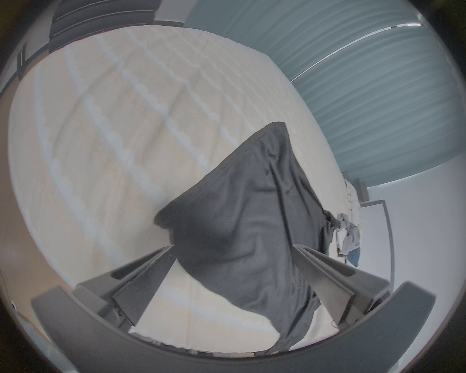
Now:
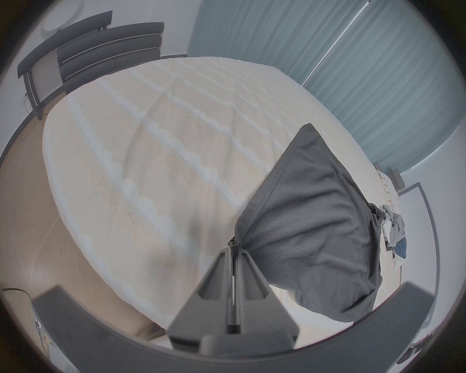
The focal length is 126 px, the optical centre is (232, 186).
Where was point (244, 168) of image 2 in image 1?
[170, 154]
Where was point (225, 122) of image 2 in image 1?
[167, 100]
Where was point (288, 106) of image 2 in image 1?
[260, 95]
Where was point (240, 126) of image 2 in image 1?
[184, 107]
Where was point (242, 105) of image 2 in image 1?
[199, 84]
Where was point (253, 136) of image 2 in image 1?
[196, 119]
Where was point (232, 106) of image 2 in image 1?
[186, 83]
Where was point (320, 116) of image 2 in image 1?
[296, 114]
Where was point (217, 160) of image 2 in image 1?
[140, 143]
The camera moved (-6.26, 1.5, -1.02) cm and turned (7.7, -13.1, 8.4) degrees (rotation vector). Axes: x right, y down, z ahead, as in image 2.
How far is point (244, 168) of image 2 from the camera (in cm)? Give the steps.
Match in image 1: (170, 154)
Lens distortion: too large to triangulate
Depth by eye ≈ 17.1 cm
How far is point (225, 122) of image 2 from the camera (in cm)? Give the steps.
Match in image 1: (167, 100)
Lens distortion: too large to triangulate
Depth by eye ≈ 19.9 cm
